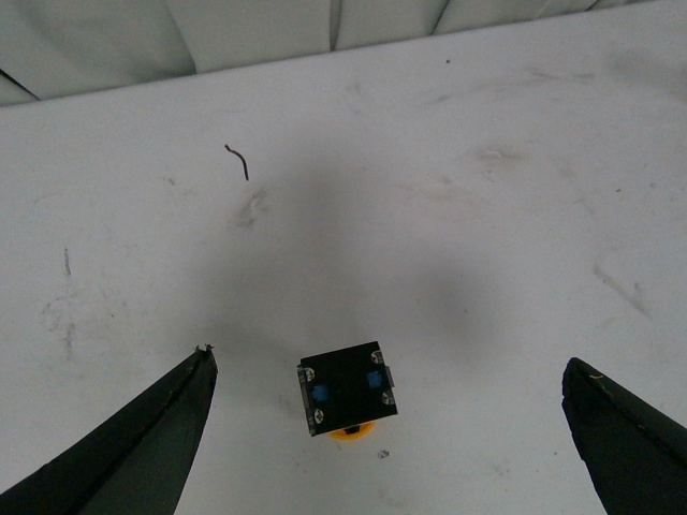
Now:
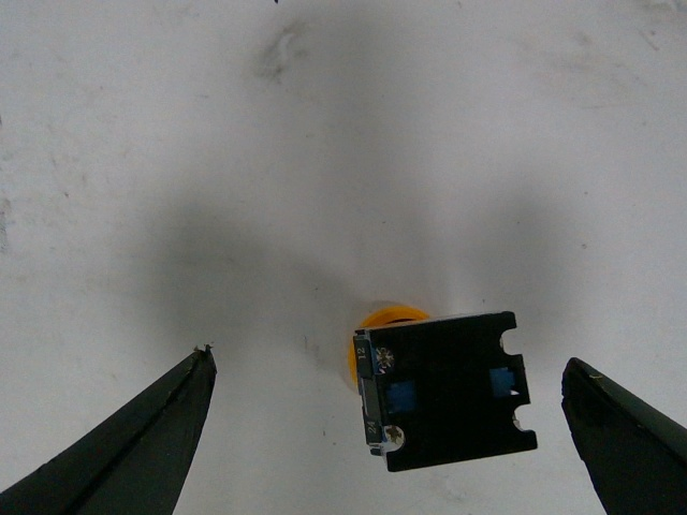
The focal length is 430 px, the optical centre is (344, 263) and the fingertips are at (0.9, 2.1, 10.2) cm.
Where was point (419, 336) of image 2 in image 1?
[326, 358]
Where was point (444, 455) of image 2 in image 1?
[345, 421]
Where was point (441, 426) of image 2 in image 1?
[342, 406]
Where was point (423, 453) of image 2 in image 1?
[333, 423]
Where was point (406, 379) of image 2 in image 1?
[321, 383]
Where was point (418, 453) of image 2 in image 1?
[330, 424]
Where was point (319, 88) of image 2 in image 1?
[278, 229]
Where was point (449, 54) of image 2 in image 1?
[361, 199]
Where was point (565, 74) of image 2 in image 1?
[437, 202]
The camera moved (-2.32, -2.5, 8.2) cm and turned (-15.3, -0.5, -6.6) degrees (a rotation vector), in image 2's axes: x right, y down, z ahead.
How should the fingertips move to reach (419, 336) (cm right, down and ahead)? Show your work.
Match in image 1: (326, 358)
Lens distortion: small
Corrected for the turn = (326, 358) rotated by (15.3, 0.5, 6.6) degrees = (326, 239)
Parallax in y = 239 - 336 = -97 px
Pixels from centre = 239 - 263 = -24 px
Depth = (focal length * move down - pixels from centre * move ahead) / parallax = (430 * (-2.5) - (-24) * 8.2) / (-97) = (-1075 - (-196.8)) / (-97) = -878.2 / (-97) = 9.1 cm
Right of the camera = (x - centre x) * depth / focal length = (419 - 344) * 9.1 / 430 = 1.6 cm
Down from the camera = (y - centre y) * depth / focal length = (336 - 263) * 9.1 / 430 = 1.5 cm
Offset = (right, down, depth) - fingertips = (1.6, 1.5, 9.1) - (0.9, 2.1, 10.2) = (0.7, -0.6, -1.1) cm
Between the fingers? maybe
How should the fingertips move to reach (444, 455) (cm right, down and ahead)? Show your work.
Match in image 1: (345, 421)
Lens distortion: small
Corrected for the turn = (345, 421) rotated by (15.3, 0.5, 6.6) degrees = (338, 299)
Parallax in y = 299 - 455 = -156 px
Pixels from centre = 299 - 263 = 36 px
Depth = (focal length * move down - pixels from centre * move ahead) / parallax = (430 * (-2.5) - 36 * 8.2) / (-156) = (-1075 - 295.2) / (-156) = -1370.2 / (-156) = 8.8 cm
Right of the camera = (x - centre x) * depth / focal length = (444 - 344) * 8.8 / 430 = 2.0 cm
Down from the camera = (y - centre y) * depth / focal length = (455 - 263) * 8.8 / 430 = 3.9 cm
Offset = (right, down, depth) - fingertips = (2.0, 3.9, 8.8) - (0.9, 2.1, 10.2) = (1.1, 1.8, -1.4) cm
Between the fingers? yes
